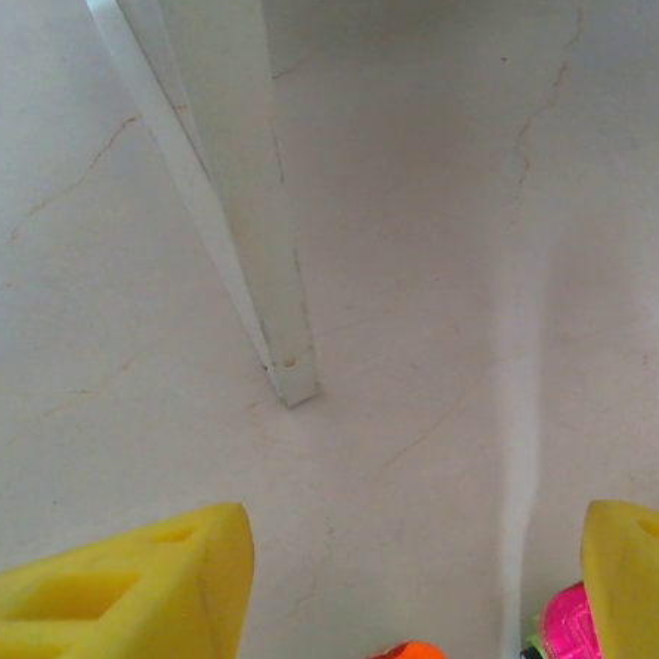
Tell me the distance from the camera to the white shelf leg at (251, 228). Give it in cm. Tell me briefly.
Maybe 10.0 centimetres.
need the TCP aimed at the white shelf leg at (251, 228), camera frame up or down? Tell me briefly.
That's a move up.
Checking alignment with the white shelf leg at (251, 228): does the arm go left or right? Tell me briefly.
Pretty sure it's left.
